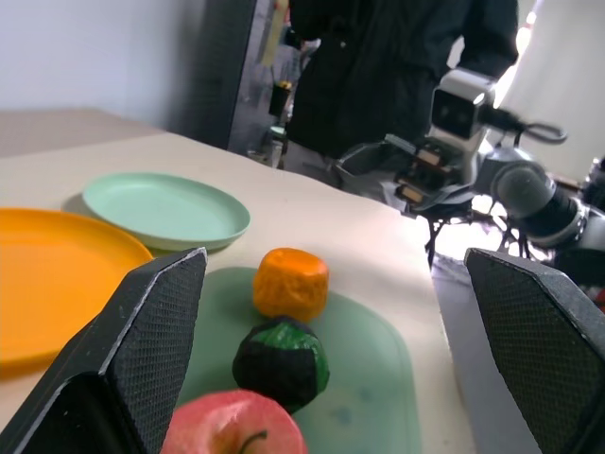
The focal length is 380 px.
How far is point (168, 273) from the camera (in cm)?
7.6
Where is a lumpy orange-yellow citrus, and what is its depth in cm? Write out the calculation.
Position in the image: (290, 279)
Opposite edges: (255, 278), (327, 290)
Apparent span = √((327 − 255)² + (290 − 278)²) = 73 px
Actual span ≈ 6.3 cm
Distance = focal length × actual span ÷ apparent span = 380 × 6.3 ÷ 73 = 32.8 cm
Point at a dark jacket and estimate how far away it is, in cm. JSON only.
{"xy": [372, 75], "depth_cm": 87.8}
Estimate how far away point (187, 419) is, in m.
0.150
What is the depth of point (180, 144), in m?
0.823
